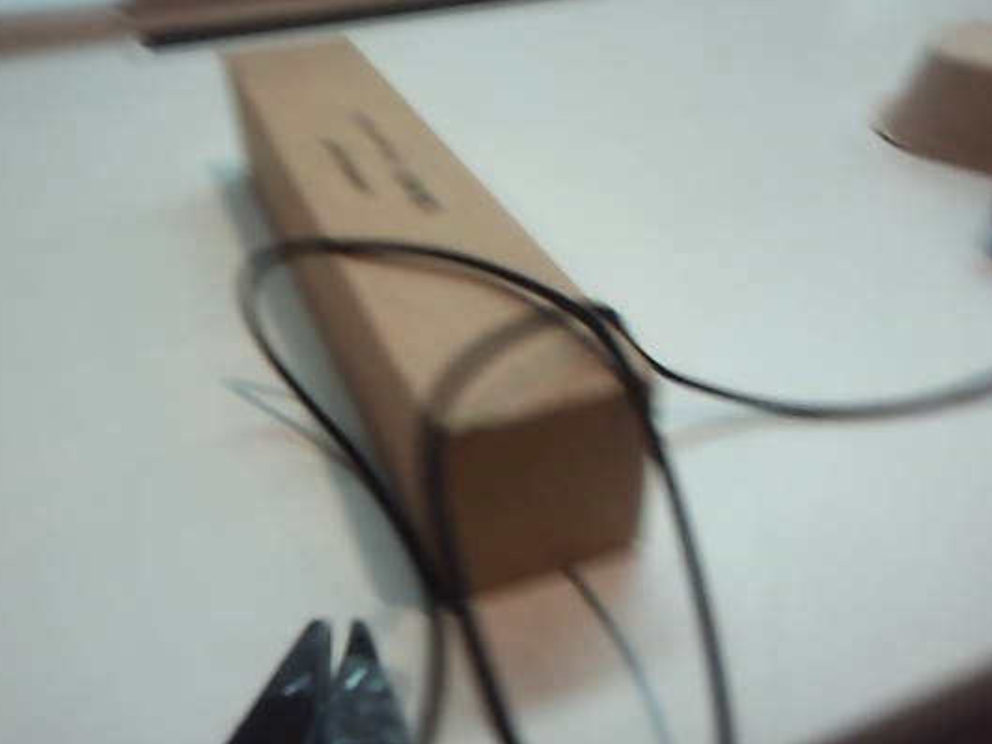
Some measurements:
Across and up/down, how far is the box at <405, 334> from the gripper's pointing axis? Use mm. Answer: You'd move 3 millimeters to the right and 44 millimeters down.
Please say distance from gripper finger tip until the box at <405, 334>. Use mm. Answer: 153 millimeters in a straight line.
